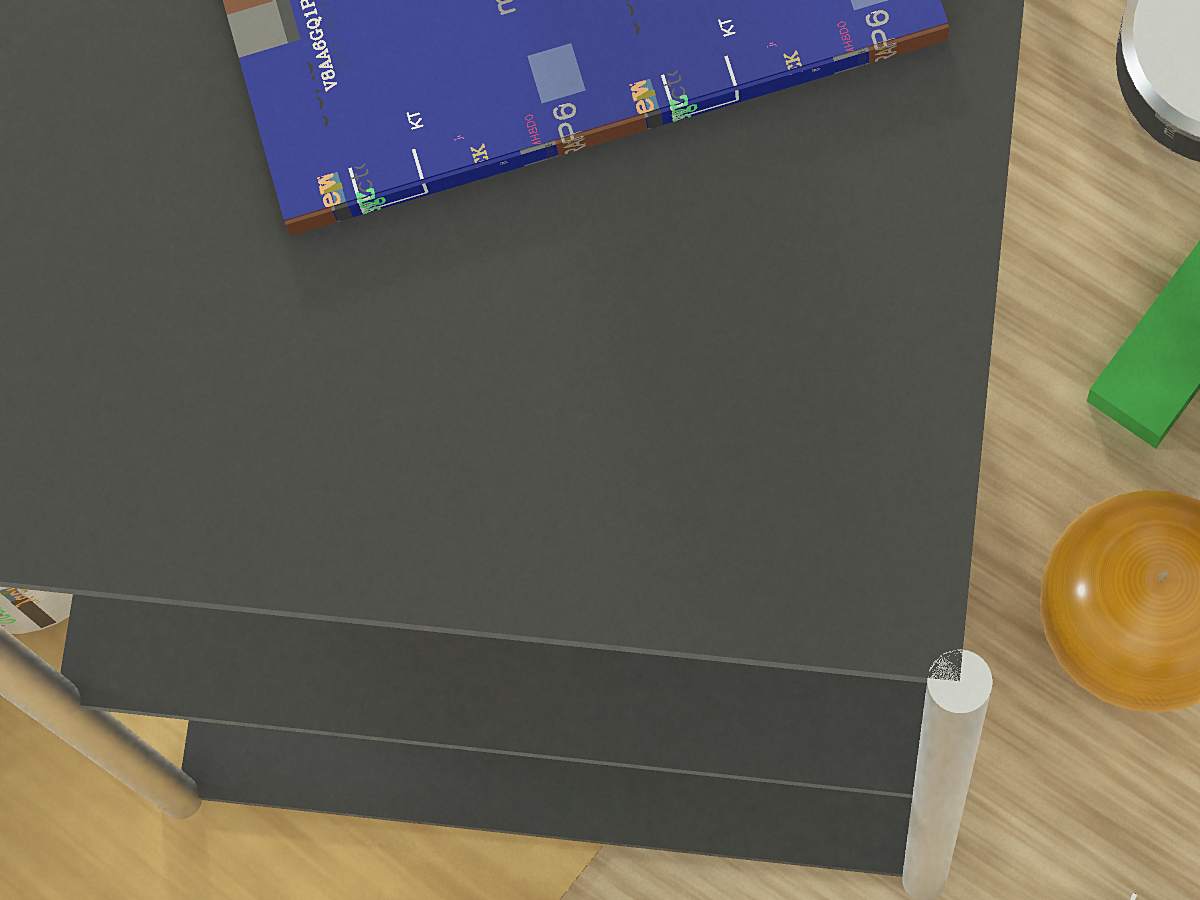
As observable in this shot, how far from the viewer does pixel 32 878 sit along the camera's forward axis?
4.066 ft

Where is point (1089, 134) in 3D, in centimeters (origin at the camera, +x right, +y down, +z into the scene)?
(18.7, -12.0, 128.3)

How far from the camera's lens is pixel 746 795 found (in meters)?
1.221

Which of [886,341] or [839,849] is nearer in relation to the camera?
[886,341]

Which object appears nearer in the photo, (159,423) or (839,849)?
(159,423)

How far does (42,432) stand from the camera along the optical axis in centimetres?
86.1

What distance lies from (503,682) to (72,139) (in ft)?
0.802

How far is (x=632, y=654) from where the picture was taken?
1036mm

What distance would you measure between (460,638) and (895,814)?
0.241 meters

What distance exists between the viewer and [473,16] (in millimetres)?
870

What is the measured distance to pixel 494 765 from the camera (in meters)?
1.230

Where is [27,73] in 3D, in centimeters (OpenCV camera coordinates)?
(-15.1, -9.9, 88.6)

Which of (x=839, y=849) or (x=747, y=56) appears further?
(x=839, y=849)

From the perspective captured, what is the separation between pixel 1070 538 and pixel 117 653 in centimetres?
34.9

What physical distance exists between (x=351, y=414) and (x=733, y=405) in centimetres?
9.7

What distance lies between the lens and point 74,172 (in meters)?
0.878

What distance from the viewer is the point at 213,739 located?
4.068 ft

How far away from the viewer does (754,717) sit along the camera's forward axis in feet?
3.376

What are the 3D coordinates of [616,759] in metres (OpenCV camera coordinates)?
(0.005, 0.095, 1.029)

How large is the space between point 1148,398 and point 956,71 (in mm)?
394

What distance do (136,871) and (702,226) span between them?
1.554 feet
